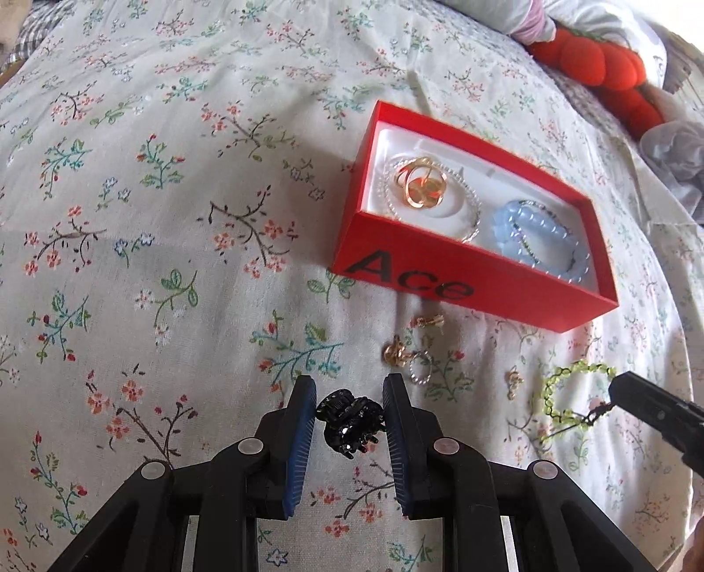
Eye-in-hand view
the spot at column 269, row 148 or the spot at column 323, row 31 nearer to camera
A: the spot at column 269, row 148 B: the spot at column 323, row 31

A: the spot at column 269, row 148

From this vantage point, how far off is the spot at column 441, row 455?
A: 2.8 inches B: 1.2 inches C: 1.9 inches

A: 2.8 inches

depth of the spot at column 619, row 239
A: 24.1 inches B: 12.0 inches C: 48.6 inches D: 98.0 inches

B: 12.0 inches

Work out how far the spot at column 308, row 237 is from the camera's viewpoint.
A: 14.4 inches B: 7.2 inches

B: 7.2 inches

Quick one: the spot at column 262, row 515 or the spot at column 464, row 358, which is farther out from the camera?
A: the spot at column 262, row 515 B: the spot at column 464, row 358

B: the spot at column 464, row 358

